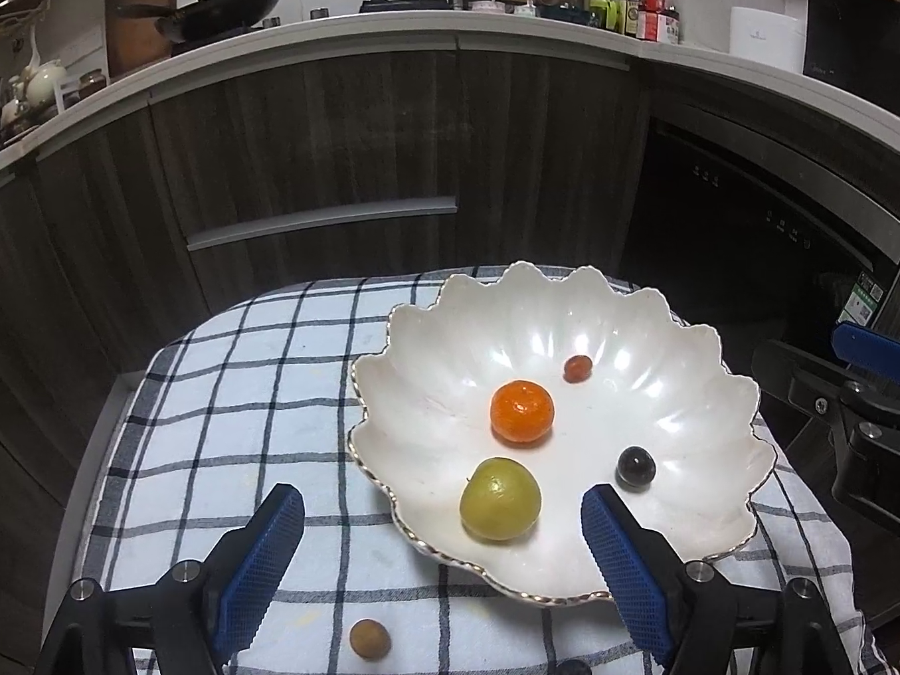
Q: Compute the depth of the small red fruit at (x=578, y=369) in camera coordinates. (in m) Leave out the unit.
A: 0.324
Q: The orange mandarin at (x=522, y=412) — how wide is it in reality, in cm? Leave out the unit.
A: 4.5
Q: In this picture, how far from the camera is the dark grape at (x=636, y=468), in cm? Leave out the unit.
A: 24.8
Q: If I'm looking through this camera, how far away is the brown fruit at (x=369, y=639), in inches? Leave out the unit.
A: 7.2
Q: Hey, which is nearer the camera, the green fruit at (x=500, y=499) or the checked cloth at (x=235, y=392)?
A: green fruit
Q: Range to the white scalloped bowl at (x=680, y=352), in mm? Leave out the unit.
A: 295
